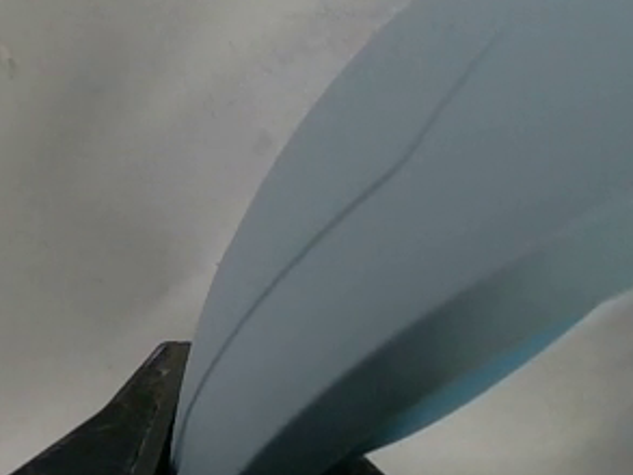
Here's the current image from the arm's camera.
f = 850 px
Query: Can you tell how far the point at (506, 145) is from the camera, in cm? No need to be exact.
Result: 6 cm
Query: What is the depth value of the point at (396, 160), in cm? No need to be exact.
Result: 7 cm
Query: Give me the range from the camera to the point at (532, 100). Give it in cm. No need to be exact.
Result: 6 cm
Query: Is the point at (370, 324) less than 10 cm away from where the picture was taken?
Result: yes
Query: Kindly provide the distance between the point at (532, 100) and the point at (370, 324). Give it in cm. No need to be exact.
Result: 2 cm
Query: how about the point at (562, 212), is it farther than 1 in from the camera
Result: yes
